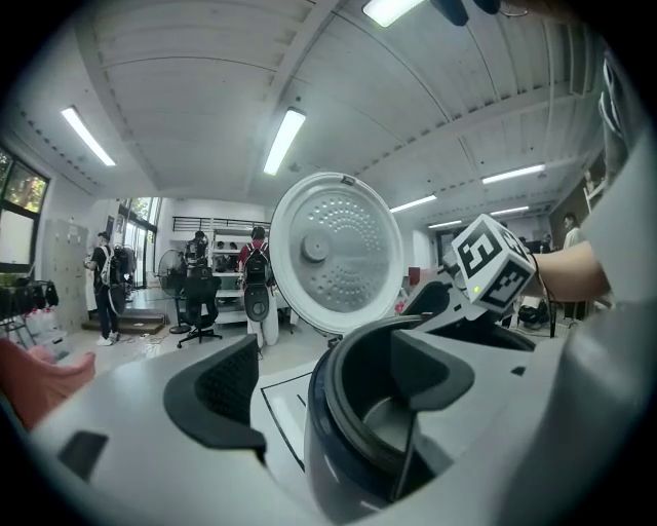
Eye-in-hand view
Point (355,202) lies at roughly 0.27 m from the camera.
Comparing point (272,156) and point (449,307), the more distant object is point (272,156).
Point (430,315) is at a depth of 0.20 m.
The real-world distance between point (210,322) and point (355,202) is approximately 2.44 m.
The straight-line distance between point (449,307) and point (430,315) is 0.03 m.
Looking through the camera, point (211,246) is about 2.37 m away.
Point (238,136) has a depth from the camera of 1.54 m.
